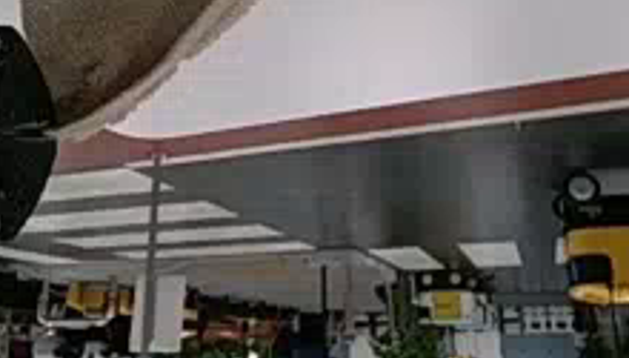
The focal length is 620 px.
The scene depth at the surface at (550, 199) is 4.53 meters.
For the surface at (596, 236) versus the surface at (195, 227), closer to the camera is the surface at (596, 236).
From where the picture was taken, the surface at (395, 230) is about 5.59 meters away.
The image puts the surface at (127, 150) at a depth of 3.29 meters.
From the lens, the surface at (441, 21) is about 0.35 meters away.
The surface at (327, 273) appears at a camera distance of 7.43 meters.
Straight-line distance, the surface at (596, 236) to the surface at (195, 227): 3.08 meters.
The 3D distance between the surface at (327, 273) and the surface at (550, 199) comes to 3.41 meters.
